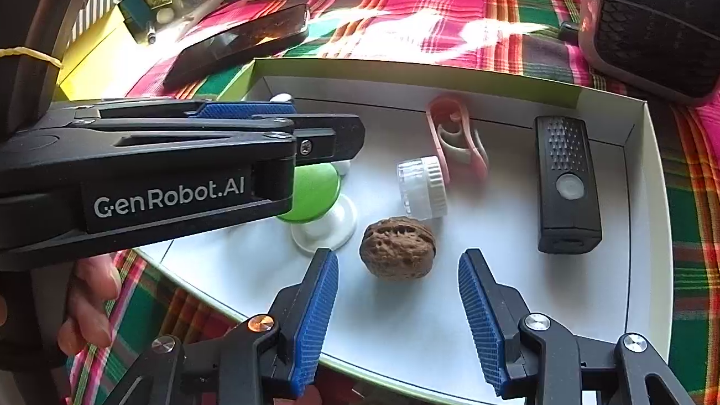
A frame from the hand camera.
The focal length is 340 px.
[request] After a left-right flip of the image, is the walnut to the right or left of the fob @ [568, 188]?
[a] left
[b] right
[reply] b
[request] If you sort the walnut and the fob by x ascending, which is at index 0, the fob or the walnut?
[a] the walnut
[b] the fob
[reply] a
